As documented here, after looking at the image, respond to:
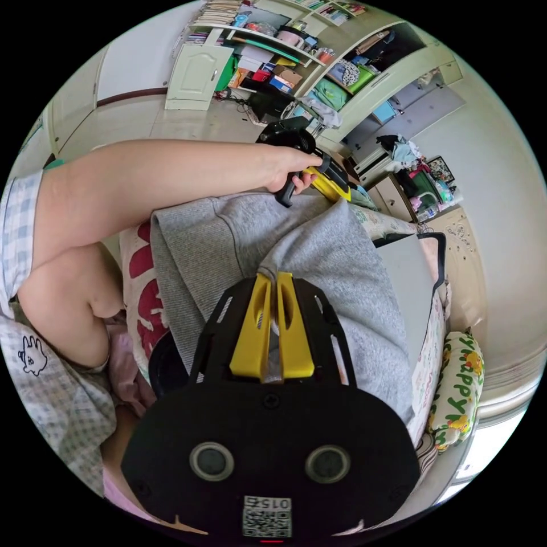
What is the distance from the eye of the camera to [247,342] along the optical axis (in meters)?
0.071

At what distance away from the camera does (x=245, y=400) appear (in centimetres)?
4.5

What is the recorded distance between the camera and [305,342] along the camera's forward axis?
7.1 cm

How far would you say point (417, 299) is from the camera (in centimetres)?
61.4

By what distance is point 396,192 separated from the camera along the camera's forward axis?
1.286 meters

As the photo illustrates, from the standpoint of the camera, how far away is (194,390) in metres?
0.046

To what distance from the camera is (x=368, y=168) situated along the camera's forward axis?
1.512 m

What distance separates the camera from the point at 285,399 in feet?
0.150
